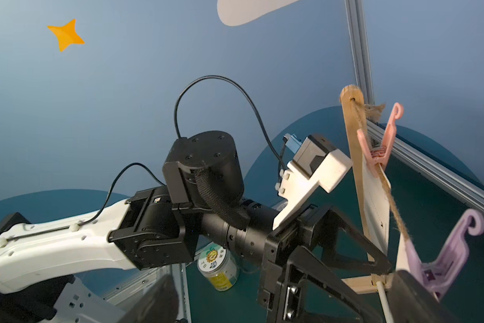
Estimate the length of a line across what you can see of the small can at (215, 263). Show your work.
Real span: about 11.6 cm
Endpoints: (202, 249), (234, 283)
Apparent span = sqrt((234 - 202)^2 + (283 - 249)^2) = 47 px
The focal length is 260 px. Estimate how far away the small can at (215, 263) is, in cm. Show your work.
Distance from the camera = focal length * real span / apparent span = 260 * 11.6 / 47 = 64.2 cm
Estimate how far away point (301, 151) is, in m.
0.251
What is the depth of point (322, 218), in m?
0.271
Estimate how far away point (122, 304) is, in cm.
71.4
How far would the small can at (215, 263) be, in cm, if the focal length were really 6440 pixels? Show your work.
Distance from the camera = focal length * real span / apparent span = 6440 * 11.6 / 47 = 1589.4 cm
